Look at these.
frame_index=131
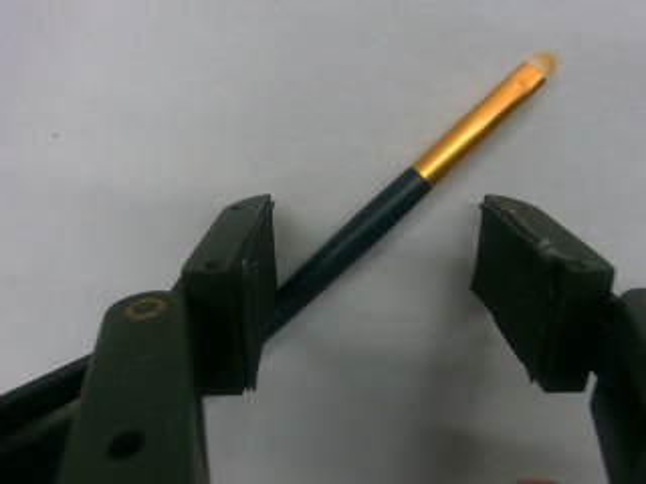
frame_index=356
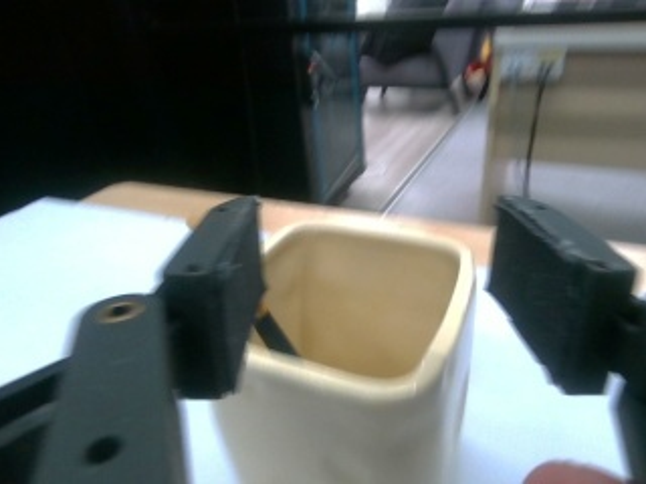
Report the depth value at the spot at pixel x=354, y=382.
0.115m

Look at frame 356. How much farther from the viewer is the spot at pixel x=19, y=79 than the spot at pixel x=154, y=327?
0.962m

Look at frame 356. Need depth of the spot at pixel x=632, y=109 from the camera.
1.127m

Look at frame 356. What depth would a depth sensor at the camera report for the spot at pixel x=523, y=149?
1.336m

